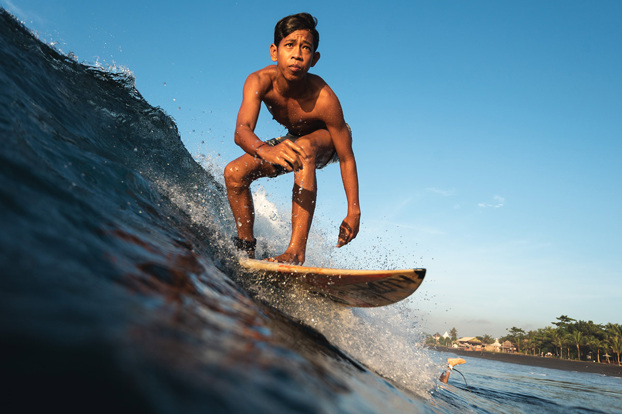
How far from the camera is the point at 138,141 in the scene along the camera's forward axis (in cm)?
437

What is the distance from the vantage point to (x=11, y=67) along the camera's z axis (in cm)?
250

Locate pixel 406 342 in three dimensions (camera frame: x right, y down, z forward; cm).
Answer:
(91, 129, 344)

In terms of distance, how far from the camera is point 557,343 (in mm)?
59219

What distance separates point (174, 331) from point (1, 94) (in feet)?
6.36

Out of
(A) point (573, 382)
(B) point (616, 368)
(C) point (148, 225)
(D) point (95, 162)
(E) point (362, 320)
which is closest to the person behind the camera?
(C) point (148, 225)

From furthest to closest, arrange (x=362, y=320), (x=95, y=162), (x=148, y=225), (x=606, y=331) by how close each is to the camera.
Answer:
(x=606, y=331) → (x=362, y=320) → (x=95, y=162) → (x=148, y=225)

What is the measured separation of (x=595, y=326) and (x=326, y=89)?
2834 inches

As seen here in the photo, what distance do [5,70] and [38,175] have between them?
1666 millimetres

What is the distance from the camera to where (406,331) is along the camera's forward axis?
149 inches

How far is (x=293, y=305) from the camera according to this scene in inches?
95.8

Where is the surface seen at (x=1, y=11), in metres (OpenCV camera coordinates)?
(-2.92, -1.85, 3.39)

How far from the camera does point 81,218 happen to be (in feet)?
3.93

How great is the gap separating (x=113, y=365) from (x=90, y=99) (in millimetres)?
4215

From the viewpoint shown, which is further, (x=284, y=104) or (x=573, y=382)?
(x=573, y=382)

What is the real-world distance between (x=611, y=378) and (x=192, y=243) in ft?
110

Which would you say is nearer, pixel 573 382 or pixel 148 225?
pixel 148 225

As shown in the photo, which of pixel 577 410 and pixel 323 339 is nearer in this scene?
pixel 323 339

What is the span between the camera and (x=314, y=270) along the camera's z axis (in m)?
2.29

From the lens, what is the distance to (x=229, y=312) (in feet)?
3.67

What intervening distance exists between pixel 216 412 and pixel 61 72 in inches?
172

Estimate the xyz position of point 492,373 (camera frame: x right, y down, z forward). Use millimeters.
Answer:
(7215, 6657, 14352)

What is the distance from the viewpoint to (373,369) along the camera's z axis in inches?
85.7
